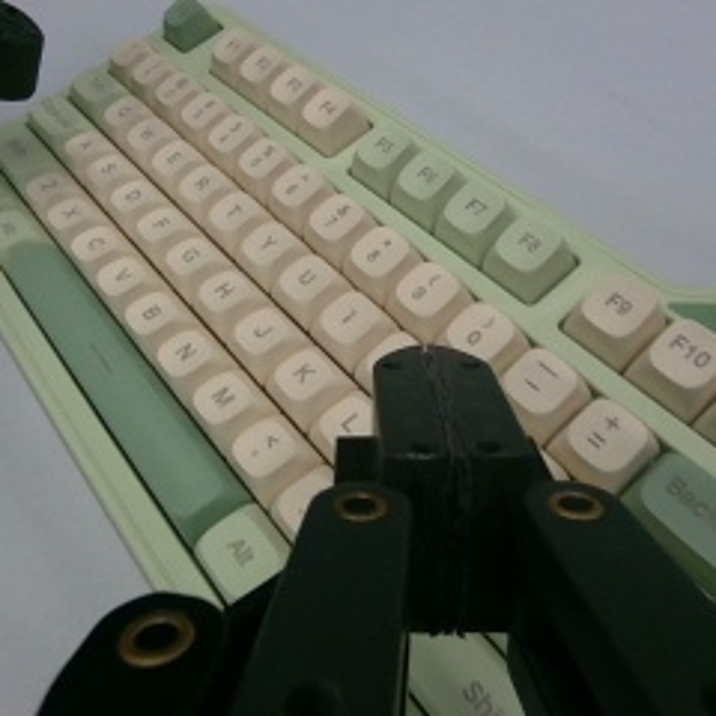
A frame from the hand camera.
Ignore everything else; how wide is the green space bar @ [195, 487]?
0.017 m

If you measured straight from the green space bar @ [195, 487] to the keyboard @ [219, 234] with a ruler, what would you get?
0.081 m

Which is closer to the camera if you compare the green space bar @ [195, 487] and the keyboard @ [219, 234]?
the green space bar

